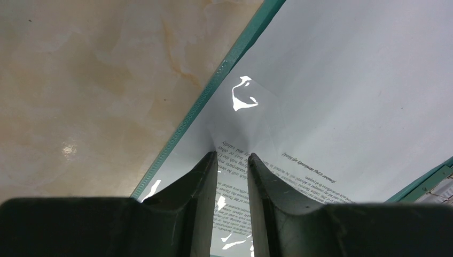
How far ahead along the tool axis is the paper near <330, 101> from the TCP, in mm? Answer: Approximately 31mm.
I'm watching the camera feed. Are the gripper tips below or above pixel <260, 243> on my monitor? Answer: The gripper tips appear above pixel <260, 243> in the photo.
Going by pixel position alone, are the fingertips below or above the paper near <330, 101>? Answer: In the 2D image, the fingertips are below the paper near <330, 101>.
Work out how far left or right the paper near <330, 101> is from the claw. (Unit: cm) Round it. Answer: Around 7cm right.
